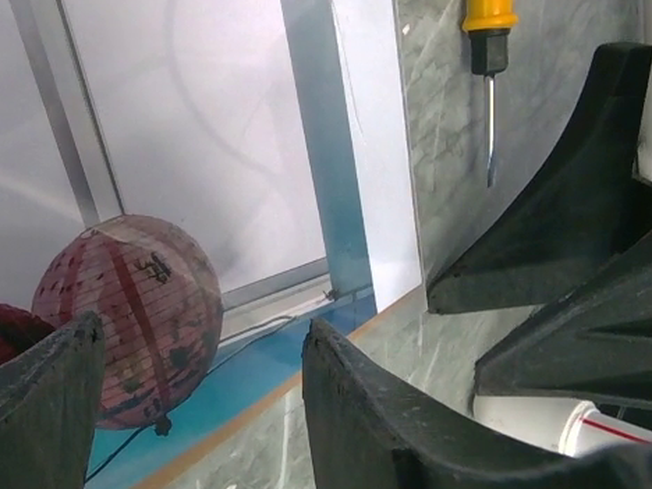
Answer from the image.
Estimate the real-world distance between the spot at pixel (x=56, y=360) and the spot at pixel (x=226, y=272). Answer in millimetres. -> approx. 75mm
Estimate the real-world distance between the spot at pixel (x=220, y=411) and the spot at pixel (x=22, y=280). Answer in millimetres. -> approx. 77mm
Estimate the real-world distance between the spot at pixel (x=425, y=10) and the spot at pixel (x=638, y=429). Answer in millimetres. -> approx. 189mm
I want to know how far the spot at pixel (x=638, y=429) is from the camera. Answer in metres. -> approx. 0.267m
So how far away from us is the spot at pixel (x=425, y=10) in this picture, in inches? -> approx. 8.8in
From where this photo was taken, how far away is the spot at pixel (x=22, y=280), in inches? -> approx. 5.1in
